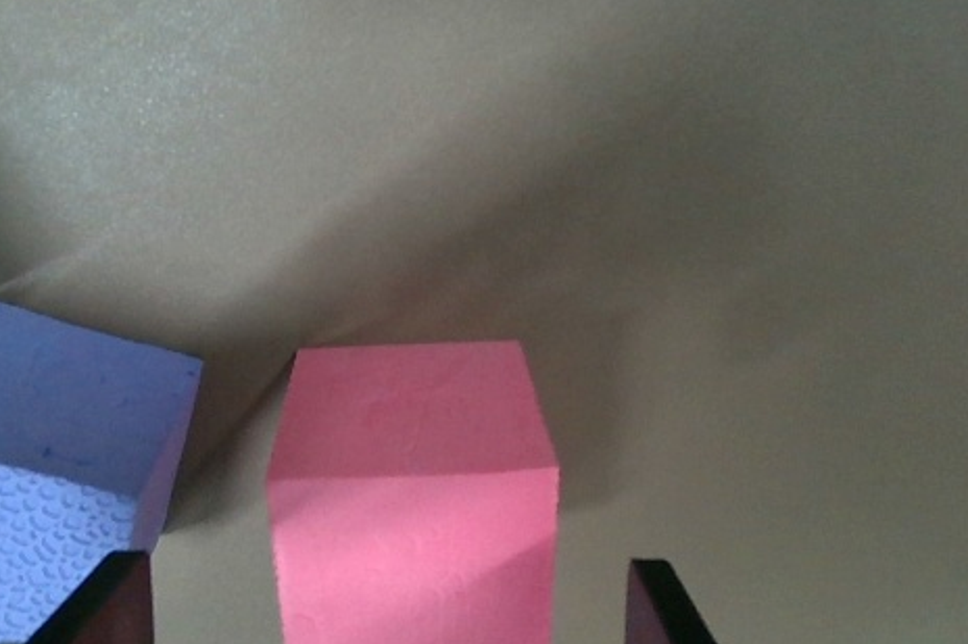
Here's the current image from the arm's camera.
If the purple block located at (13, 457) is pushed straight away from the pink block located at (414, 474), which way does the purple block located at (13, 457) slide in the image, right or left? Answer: Left
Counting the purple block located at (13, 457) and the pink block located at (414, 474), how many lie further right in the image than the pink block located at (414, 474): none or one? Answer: None
